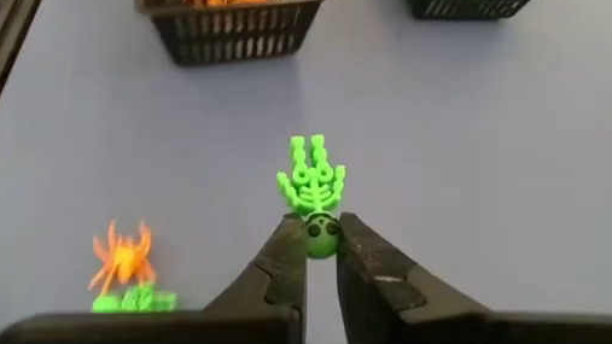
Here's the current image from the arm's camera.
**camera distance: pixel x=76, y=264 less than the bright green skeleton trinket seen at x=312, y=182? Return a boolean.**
False

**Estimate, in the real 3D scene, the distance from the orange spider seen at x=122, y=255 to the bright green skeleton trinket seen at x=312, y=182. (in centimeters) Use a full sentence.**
The direct distance between the orange spider seen at x=122, y=255 and the bright green skeleton trinket seen at x=312, y=182 works out to 11.1 centimeters.

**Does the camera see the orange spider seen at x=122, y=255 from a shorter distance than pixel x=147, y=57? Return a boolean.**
True

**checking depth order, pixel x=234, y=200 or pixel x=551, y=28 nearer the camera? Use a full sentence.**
Of pixel x=234, y=200 and pixel x=551, y=28, nearest the camera position is pixel x=234, y=200.

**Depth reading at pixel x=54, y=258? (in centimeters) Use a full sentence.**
The distance between the lens and pixel x=54, y=258 is 17.9 centimeters.

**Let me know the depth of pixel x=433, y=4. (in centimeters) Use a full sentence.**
From the viewpoint of this photo, pixel x=433, y=4 is 30.0 centimeters away.

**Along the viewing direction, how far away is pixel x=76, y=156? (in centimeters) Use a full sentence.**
The distance from the camera to pixel x=76, y=156 is 21.0 centimeters.

